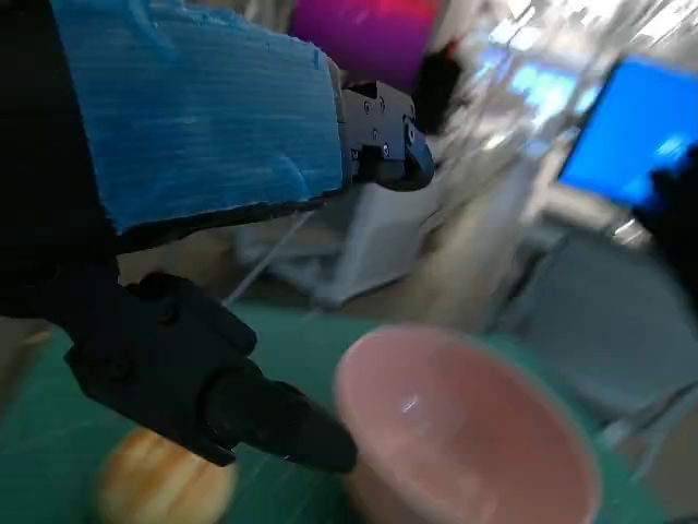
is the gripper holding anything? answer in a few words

no, it isn't holding anything

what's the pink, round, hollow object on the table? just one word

bowl

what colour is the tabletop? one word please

green

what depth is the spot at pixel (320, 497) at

roughly 32 centimetres

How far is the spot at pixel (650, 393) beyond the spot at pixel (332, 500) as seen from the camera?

roughly 76 centimetres

